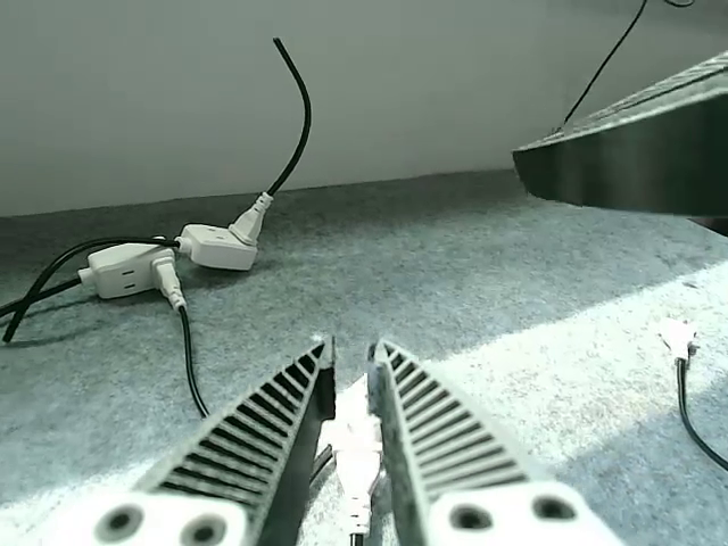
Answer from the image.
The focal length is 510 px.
**Point (706, 104) — depth?**
Point (706, 104) appears at a camera distance of 3.7 inches.

**Is point (216, 425) more in the foreground than the plug located at (349, 438)? Answer yes or no.**
yes

**which one is more distant point (341, 377) or point (437, 44)**
Between point (437, 44) and point (341, 377), the one that lies farther from the camera is point (437, 44).

